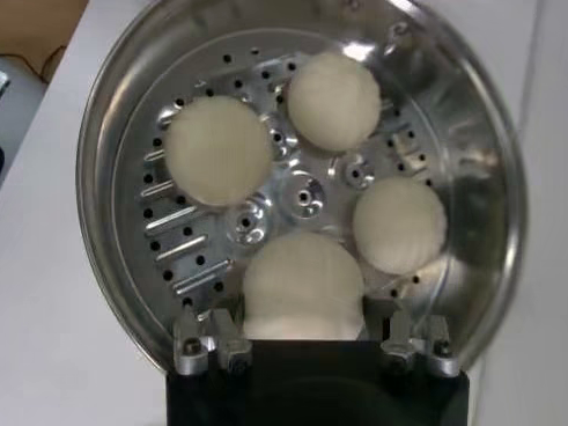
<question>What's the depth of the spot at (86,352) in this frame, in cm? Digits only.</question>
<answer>37.5</answer>
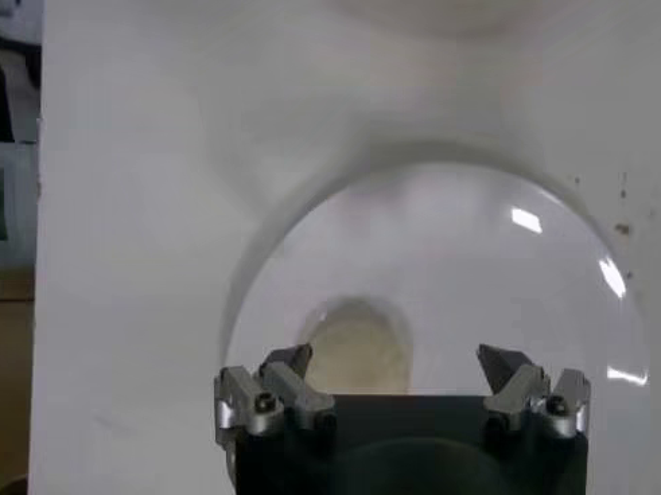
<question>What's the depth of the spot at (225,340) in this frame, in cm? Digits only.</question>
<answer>32.4</answer>
